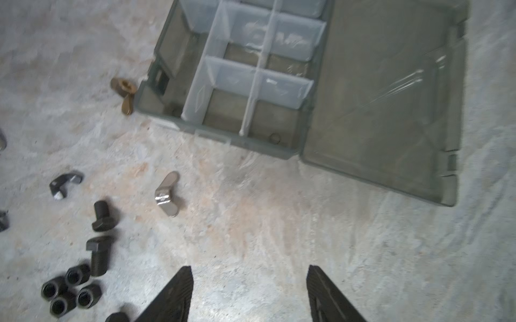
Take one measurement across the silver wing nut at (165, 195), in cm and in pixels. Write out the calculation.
Physical span ≈ 4.8 cm
Edge pixels: (165, 213), (167, 174)
Apparent span = √((167 - 165)² + (213 - 174)²) = 39 px
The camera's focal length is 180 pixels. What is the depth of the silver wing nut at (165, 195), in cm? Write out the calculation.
Distance from the camera = focal length · physical span / apparent span = 180 · 4.8 / 39 = 22.2 cm
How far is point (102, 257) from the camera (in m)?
0.22
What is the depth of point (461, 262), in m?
0.22
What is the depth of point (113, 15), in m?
0.29
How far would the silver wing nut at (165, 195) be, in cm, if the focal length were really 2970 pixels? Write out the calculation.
Distance from the camera = focal length · physical span / apparent span = 2970 · 4.8 / 39 = 365.5 cm
